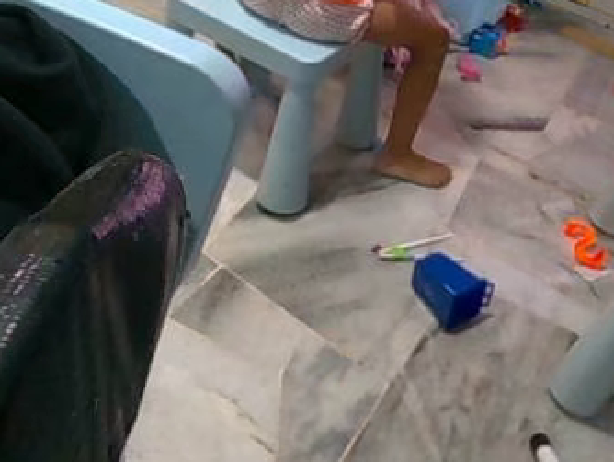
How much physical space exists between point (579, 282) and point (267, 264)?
0.527 metres

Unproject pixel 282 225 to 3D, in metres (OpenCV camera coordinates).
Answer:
(-0.038, -0.011, 1.236)

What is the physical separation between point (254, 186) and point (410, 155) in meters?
0.295

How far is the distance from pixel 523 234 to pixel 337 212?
0.334 meters

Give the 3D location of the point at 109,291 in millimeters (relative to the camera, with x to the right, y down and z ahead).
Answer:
(-20, 6, 81)

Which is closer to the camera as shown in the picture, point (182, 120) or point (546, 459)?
point (182, 120)

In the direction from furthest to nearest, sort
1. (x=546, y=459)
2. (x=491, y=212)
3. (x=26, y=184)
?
(x=491, y=212) > (x=546, y=459) > (x=26, y=184)

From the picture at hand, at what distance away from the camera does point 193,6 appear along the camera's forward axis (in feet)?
3.721

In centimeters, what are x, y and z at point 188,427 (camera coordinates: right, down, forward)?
(-14.3, 23.9, 97.0)

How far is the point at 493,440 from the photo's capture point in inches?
40.05

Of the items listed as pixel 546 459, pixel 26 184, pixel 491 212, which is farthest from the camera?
pixel 491 212

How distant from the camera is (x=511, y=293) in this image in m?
1.207

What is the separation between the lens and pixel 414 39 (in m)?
1.204

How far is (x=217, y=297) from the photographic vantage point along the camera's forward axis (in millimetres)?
1112

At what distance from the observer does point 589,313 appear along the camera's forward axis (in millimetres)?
1199

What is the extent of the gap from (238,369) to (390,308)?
0.254 meters

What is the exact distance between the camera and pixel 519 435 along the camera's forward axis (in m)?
1.027

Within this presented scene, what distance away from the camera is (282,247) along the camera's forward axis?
120.0 cm

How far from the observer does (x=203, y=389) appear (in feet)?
3.305

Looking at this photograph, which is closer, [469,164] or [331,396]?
[331,396]

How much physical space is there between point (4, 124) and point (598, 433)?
0.952 meters

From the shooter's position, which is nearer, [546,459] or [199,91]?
[199,91]

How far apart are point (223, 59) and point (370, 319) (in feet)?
2.565
